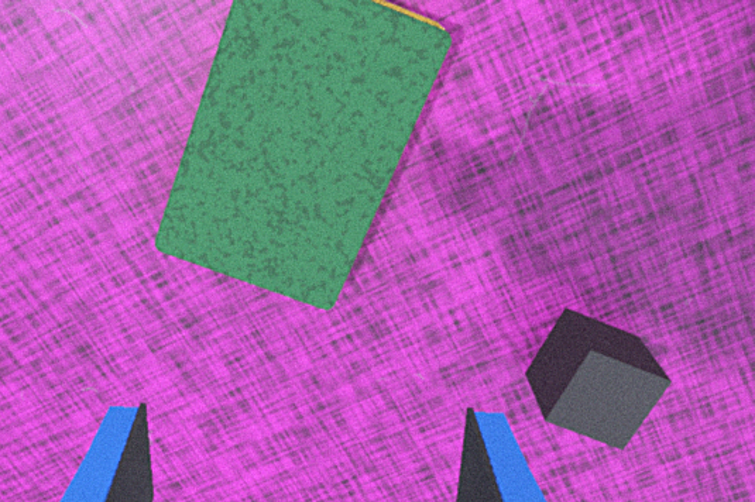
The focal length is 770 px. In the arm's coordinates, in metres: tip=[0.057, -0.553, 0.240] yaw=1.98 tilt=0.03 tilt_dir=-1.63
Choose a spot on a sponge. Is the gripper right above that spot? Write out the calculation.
Sponge: pixel (299, 140)
Spot straight below the gripper: (323, 126)
Gap right in the image ≈ -0.007 m
Gap up in the image ≈ -0.004 m
Image right, in the arm's axes = (cos(yaw), sin(yaw)) = (cos(1.98), sin(1.98)) = (-0.398, 0.917)
Image up, in the arm's axes = (-sin(yaw), cos(yaw)) = (-0.917, -0.398)
Move = gap right × image right + gap up × image up = -0.007 × (-0.398, 0.917) + (-0.004) × (-0.917, -0.398) = (0.006, -0.005) m
Target = tip + move = (0.057, -0.553) + (0.006, -0.005) = (0.063, -0.558) m
Distance to move = √(0.006² + (-0.005)²) = 0.008 m
Lined up (within 0.02 m)? 0.008 < 0.02, so yes
